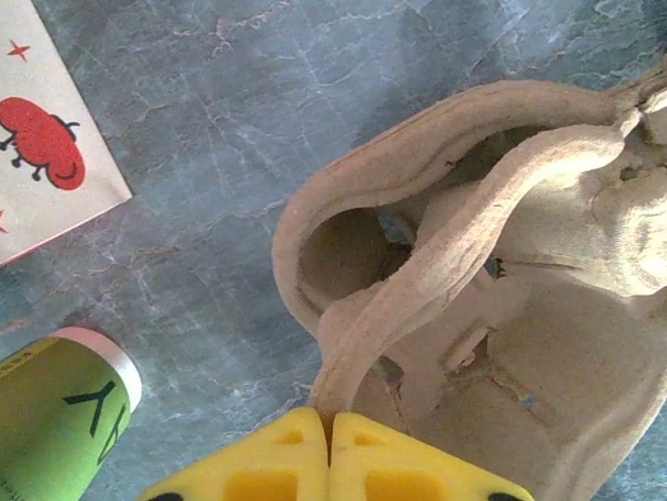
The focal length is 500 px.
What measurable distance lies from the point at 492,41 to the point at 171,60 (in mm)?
120

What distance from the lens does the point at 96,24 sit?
0.19m

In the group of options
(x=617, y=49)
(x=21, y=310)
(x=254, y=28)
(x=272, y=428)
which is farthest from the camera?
(x=21, y=310)

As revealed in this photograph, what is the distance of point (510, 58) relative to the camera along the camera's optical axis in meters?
0.17

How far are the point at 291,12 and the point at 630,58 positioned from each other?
114 millimetres

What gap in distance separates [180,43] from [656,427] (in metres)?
0.25

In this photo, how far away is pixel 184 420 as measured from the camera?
0.27m

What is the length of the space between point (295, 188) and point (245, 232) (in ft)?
0.10

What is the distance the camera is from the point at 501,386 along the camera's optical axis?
141mm

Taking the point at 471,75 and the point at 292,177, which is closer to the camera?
the point at 471,75

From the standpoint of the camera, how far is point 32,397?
0.667 ft

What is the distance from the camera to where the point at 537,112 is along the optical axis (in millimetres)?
114

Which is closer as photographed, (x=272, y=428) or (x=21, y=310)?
(x=272, y=428)

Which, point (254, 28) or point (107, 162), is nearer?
point (254, 28)

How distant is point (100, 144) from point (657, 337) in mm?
217

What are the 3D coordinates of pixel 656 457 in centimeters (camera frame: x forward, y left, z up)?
(21.6, -14.1, -9.0)

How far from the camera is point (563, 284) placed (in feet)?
0.47

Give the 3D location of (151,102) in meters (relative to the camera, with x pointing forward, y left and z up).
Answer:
(0.202, 0.074, 0.060)

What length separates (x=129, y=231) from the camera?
23.0 centimetres

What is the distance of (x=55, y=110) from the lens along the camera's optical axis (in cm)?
21.0

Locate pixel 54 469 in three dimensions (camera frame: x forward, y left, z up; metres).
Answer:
(0.191, 0.108, -0.085)

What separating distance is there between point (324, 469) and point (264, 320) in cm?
16.6

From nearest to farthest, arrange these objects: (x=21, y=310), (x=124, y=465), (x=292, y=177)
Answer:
(x=292, y=177) < (x=21, y=310) < (x=124, y=465)
